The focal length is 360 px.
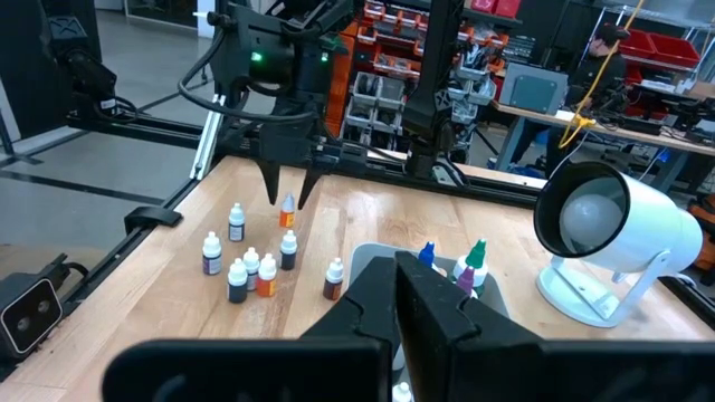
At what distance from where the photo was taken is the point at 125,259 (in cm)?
38.5

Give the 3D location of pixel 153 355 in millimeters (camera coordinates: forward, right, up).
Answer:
(35, -20, -15)

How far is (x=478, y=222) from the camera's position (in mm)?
609

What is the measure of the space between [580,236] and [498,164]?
2.201 meters

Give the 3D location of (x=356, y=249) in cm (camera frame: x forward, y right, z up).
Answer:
(34.2, -0.3, -4.4)

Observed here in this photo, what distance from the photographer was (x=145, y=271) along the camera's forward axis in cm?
37.5

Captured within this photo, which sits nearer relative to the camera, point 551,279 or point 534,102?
point 551,279

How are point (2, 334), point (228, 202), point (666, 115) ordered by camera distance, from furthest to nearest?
point (666, 115), point (228, 202), point (2, 334)

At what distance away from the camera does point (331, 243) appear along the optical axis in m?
0.481

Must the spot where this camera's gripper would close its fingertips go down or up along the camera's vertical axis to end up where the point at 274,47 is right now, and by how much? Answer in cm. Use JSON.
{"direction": "up", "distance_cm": 17.3}

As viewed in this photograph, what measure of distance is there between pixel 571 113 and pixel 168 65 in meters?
3.823

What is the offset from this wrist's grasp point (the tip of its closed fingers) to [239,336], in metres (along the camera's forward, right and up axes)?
(0.218, -0.120, -0.103)

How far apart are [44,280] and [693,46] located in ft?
18.319

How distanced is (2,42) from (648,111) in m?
4.827

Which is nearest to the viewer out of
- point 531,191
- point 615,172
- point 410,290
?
point 410,290

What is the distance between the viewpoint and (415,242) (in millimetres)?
518

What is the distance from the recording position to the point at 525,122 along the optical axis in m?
2.256

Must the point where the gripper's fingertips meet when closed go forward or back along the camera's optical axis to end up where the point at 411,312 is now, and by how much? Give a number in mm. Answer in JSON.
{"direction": "back", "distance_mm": 26}

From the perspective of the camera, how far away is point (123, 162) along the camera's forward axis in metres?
2.285

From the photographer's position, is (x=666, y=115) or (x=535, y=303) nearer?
(x=535, y=303)

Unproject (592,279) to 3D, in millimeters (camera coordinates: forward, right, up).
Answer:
(490, 319, -105)

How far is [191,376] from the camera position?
36 mm

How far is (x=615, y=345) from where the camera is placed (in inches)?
1.38

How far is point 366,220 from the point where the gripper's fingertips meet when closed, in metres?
0.441

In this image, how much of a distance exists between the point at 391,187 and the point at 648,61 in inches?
163.86

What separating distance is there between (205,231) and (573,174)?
17.90 inches

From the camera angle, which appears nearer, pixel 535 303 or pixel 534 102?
pixel 535 303
